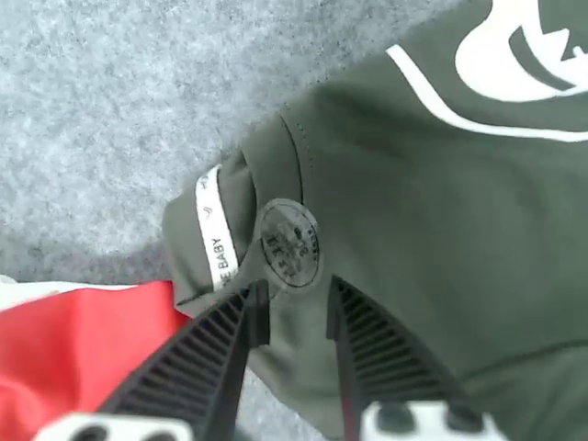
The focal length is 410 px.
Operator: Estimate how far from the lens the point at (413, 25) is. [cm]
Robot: Around 16.4 centimetres.
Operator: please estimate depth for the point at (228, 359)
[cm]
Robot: It's roughly 9.7 centimetres from the lens.
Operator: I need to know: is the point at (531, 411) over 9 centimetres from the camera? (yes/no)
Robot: Yes.
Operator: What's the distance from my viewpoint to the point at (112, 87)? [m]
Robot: Its depth is about 0.183 metres.
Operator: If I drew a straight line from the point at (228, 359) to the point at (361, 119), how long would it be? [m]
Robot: Straight line: 0.103 metres.
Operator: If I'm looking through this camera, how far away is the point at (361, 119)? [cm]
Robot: It's about 15.9 centimetres away.
